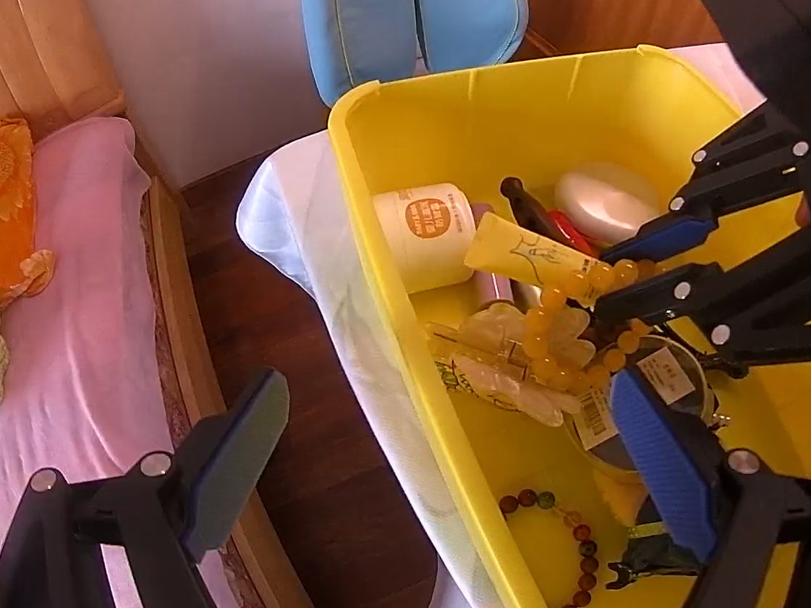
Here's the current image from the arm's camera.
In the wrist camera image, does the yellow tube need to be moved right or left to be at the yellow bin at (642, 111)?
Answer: Right
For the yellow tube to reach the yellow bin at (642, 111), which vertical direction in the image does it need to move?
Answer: Up
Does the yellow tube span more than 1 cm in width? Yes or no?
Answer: Yes
